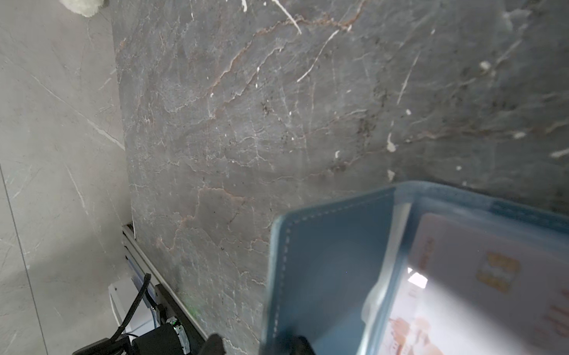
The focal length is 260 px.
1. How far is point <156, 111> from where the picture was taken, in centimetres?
32.1 cm.
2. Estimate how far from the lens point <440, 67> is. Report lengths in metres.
0.112 m.
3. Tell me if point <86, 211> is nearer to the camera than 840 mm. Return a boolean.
True
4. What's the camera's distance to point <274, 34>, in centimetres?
17.0 cm.
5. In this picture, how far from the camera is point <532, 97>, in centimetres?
9.6 cm.
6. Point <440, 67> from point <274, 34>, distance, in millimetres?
99 mm.
